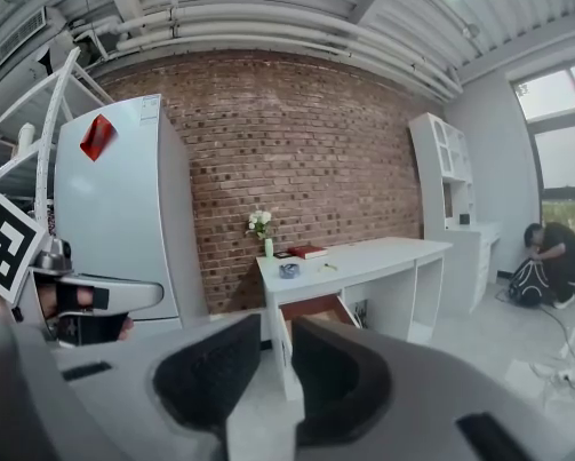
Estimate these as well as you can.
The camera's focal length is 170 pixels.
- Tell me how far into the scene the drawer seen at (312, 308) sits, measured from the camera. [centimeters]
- ~76.6cm.
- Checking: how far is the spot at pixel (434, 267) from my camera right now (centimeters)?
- ~98.0cm.
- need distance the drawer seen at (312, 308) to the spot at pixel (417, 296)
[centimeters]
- ~98.8cm.
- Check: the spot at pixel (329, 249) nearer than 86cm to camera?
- No.
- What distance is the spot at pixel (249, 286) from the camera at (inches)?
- ~46.1in.
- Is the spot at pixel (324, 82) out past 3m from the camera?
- No.
